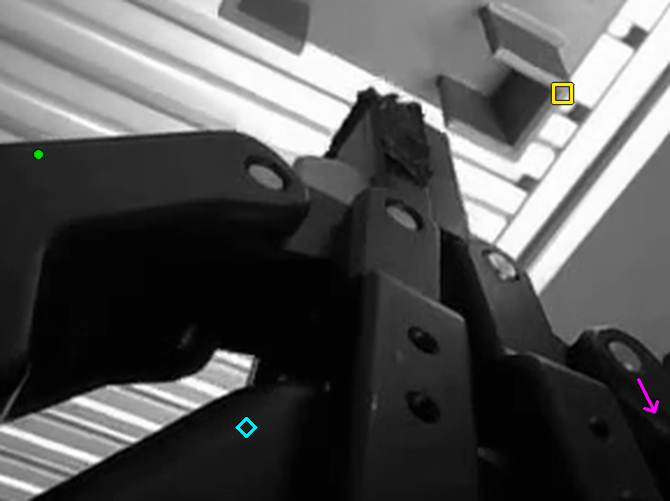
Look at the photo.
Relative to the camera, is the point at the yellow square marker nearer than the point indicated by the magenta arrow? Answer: No
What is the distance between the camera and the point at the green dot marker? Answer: 4in
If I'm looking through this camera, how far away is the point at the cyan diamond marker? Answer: 3in
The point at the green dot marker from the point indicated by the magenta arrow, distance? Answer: 3in
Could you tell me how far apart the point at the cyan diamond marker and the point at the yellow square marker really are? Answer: 11in
